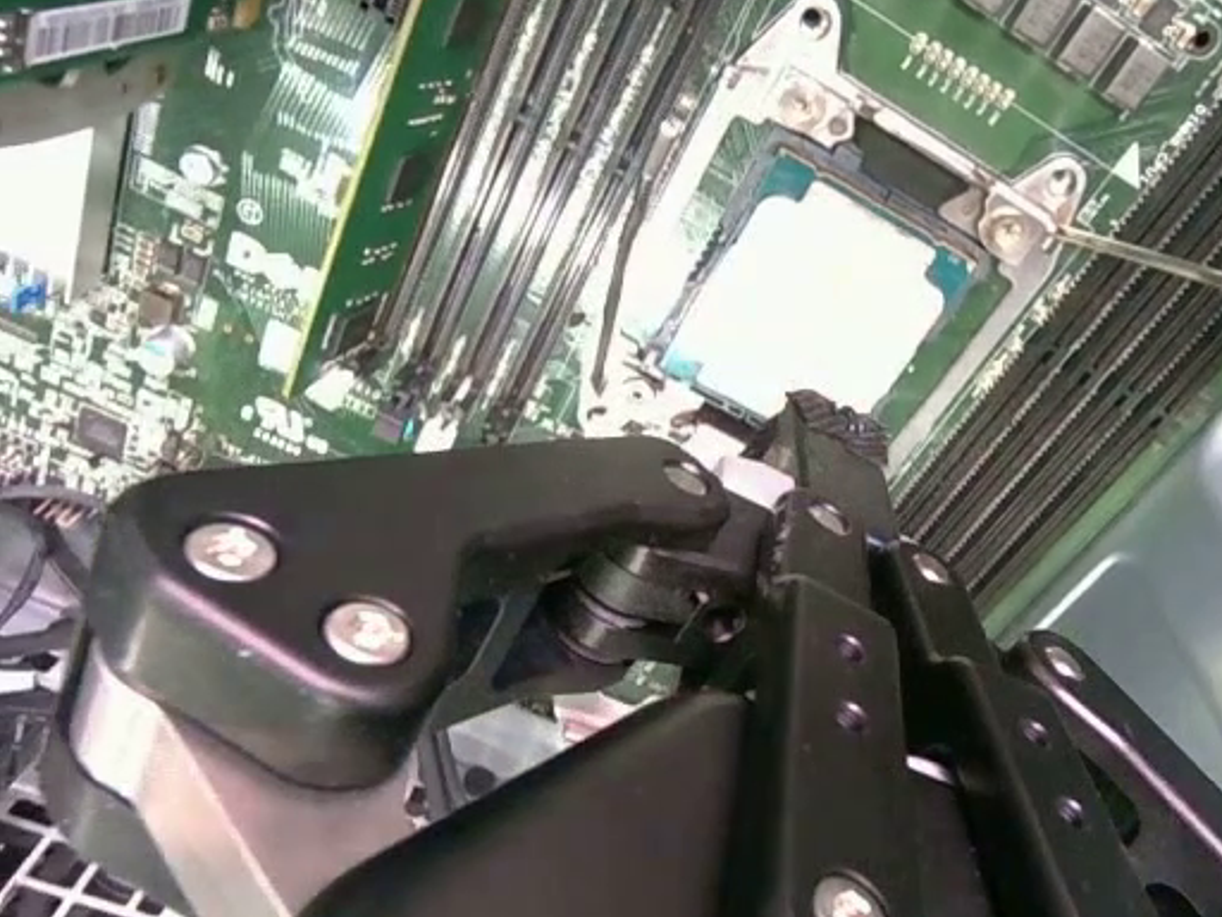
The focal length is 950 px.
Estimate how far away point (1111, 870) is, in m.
0.080
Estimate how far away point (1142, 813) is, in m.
0.104
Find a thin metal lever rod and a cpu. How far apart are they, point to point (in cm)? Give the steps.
Thin metal lever rod: at (1187, 266), depth ≈ 18.9 cm
Cpu: at (817, 299), depth ≈ 19.1 cm
Offset in the image plane ≈ 7.5 cm
Depth offset = 19.1 - 18.9 = 0.2 cm
Distance = √(offset in the image plane² + depth offset²) = √(7.5² + 0.2²) = 7.5 cm
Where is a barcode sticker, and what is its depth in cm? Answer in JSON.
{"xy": [101, 29], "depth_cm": 13.0}
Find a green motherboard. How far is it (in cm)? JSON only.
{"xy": [282, 228], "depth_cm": 19.5}
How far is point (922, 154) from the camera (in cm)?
17.9
